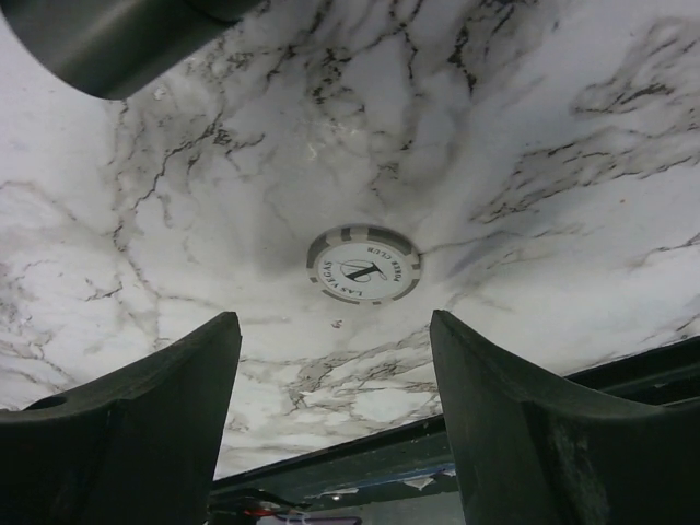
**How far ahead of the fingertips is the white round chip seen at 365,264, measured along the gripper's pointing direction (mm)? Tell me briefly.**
16 millimeters along the approach axis.

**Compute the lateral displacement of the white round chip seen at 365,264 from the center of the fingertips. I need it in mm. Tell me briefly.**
Estimate: 11 millimeters to the right.

